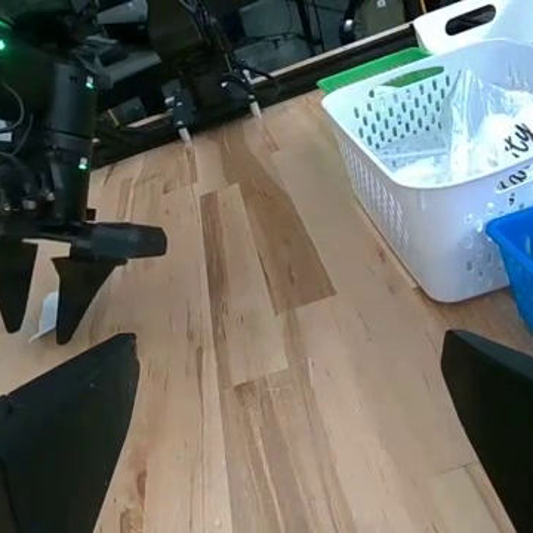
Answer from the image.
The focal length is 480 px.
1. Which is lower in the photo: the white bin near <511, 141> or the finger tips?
the finger tips
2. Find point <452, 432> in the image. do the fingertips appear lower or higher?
higher
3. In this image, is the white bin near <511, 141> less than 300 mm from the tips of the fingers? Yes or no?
yes
